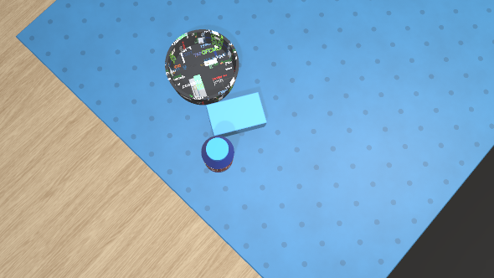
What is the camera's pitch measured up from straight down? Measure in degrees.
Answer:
~10 deg.
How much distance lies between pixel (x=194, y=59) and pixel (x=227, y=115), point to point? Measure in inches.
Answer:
~4.6 inches.
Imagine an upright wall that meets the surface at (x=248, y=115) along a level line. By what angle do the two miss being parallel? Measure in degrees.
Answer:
~90 deg.
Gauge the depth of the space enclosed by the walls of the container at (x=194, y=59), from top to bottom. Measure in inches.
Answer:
~1.5 inches.
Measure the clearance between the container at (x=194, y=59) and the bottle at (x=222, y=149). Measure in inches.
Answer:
~2.4 inches.
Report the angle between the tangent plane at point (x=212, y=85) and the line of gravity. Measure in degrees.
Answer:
~90 deg.
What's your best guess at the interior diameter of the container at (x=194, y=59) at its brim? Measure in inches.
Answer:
~4.2 inches.
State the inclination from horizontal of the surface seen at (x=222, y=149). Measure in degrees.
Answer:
~1 deg.
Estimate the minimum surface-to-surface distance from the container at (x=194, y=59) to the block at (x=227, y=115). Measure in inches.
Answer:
~0.2 inches.
